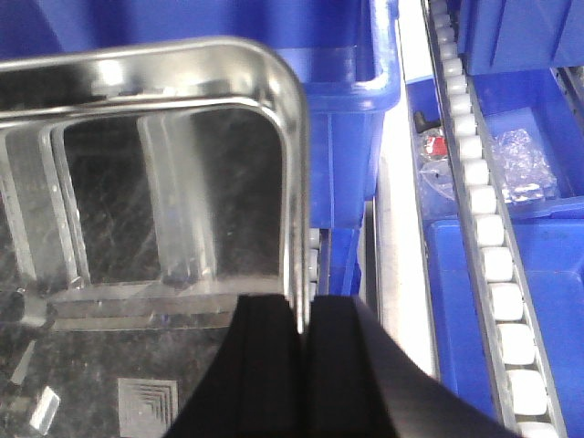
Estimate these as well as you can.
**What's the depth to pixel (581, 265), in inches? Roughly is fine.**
38 inches.

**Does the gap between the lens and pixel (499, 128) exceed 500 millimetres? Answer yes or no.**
Yes.

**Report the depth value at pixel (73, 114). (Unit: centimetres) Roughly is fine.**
21 centimetres.

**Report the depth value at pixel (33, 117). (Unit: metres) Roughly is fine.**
0.22 metres.

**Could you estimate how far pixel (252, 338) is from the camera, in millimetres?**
96 millimetres.

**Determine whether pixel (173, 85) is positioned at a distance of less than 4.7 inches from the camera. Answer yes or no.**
No.

